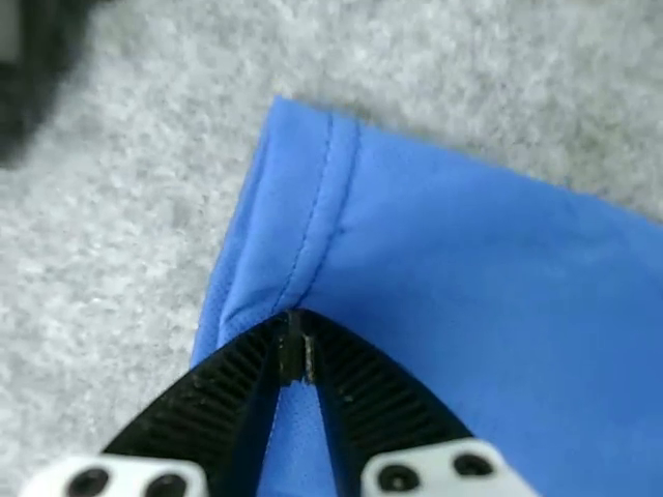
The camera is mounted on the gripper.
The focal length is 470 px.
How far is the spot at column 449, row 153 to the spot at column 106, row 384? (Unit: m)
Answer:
around 0.106 meters
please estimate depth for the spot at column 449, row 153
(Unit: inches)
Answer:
around 4.1 inches
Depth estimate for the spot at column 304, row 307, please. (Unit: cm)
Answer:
around 11.8 centimeters
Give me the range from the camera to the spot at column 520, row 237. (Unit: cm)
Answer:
around 11.1 centimeters
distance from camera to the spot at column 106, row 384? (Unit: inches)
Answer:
around 5.0 inches
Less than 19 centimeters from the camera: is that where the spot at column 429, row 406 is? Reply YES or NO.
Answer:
YES
